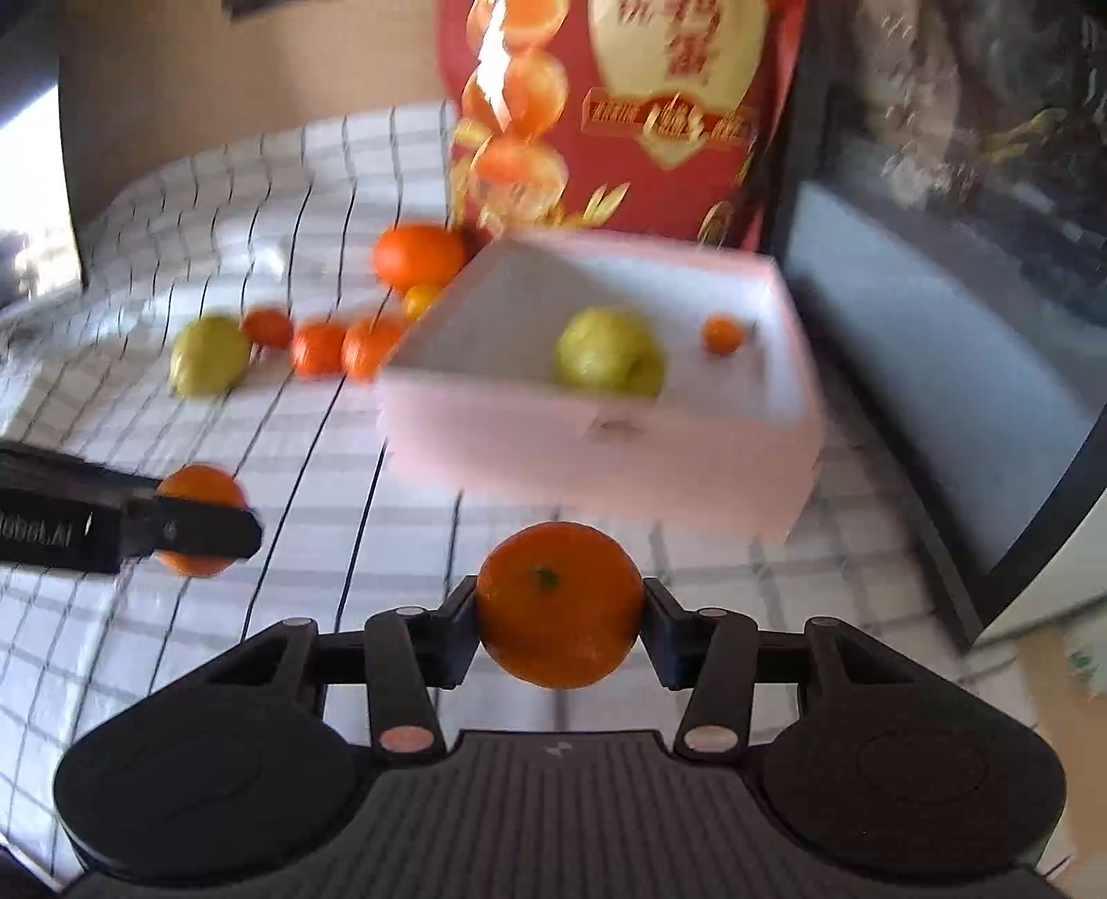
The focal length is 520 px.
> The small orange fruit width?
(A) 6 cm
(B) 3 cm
(B) 3 cm
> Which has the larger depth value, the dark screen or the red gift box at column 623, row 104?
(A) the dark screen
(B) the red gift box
(B) the red gift box
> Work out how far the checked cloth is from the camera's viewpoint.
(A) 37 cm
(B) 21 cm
(A) 37 cm
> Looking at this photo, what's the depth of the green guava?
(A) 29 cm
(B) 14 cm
(A) 29 cm
